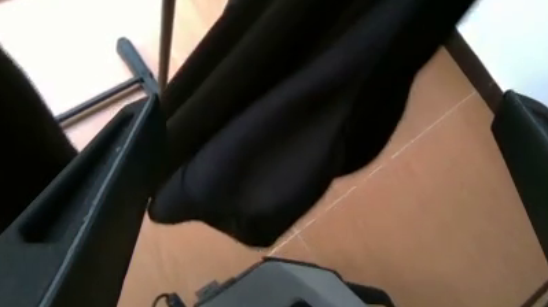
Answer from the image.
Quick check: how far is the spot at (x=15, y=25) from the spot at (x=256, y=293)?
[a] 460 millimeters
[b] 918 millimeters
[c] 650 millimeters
[b] 918 millimeters
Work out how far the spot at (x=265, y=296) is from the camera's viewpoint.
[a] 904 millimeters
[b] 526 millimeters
[a] 904 millimeters
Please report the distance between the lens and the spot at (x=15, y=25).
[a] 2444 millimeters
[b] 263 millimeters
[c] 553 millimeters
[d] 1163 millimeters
[d] 1163 millimeters
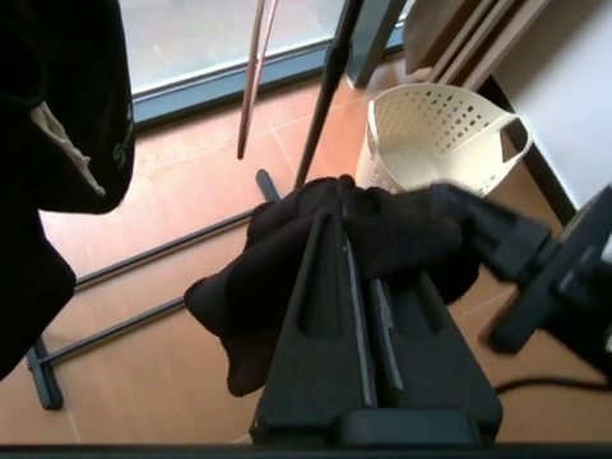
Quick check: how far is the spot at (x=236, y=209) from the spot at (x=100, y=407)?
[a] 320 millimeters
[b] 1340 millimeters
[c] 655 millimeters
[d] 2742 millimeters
[c] 655 millimeters
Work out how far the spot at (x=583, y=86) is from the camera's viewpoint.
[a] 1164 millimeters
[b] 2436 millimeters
[a] 1164 millimeters
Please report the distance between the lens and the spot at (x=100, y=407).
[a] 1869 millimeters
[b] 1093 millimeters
[b] 1093 millimeters
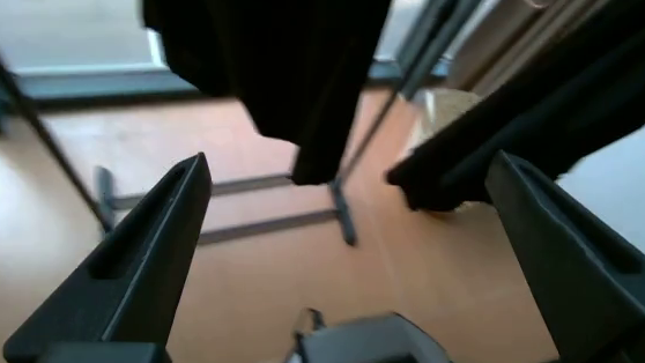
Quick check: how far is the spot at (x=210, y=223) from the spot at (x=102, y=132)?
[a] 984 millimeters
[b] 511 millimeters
[b] 511 millimeters
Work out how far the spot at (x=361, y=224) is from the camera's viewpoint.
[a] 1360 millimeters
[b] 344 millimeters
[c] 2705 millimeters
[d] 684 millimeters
[a] 1360 millimeters
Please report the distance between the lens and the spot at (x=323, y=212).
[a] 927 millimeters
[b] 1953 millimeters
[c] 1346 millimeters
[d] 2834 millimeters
[c] 1346 millimeters
